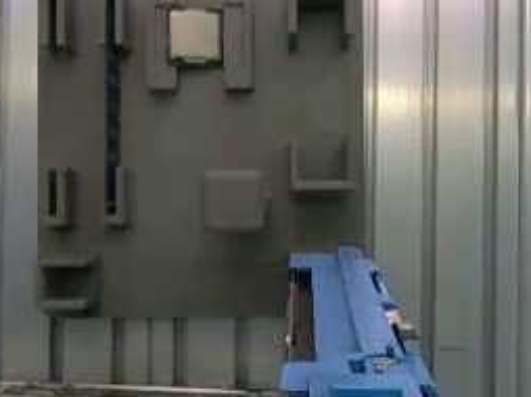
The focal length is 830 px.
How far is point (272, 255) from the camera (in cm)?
52.9
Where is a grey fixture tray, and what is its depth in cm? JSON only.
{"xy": [205, 111], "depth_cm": 52.9}
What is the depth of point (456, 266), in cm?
53.9
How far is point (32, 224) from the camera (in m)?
0.536
